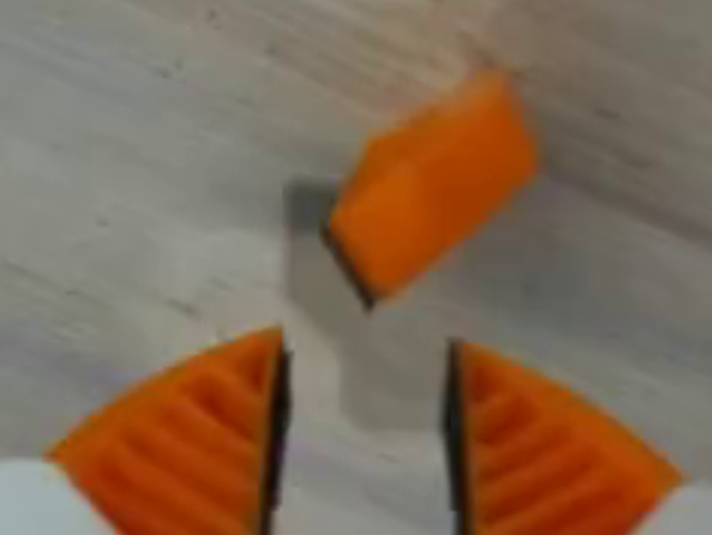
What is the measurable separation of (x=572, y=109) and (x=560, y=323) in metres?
0.059

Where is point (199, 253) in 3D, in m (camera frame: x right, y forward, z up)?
(-0.044, 0.307, 0.004)

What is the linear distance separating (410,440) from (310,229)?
0.069m

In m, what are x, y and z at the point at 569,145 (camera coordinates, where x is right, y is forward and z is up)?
(0.056, 0.289, 0.032)

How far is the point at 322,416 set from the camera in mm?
319

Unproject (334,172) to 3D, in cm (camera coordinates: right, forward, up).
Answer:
(-0.6, 29.6, 2.5)

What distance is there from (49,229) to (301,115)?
0.079m

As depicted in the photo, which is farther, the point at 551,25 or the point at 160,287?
the point at 160,287

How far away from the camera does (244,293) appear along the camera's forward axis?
309 millimetres

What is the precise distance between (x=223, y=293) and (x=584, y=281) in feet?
0.328

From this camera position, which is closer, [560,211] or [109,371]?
[560,211]

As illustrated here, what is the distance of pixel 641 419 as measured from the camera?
0.310m

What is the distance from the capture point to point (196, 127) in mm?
296

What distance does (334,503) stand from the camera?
0.327 m

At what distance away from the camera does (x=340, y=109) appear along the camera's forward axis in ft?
0.955

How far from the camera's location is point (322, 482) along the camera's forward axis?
32.5 cm

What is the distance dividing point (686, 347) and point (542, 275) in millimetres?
45

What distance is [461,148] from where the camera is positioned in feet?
0.789

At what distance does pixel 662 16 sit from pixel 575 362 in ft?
0.311

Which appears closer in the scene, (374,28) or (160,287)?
(374,28)

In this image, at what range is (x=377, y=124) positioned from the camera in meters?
0.292
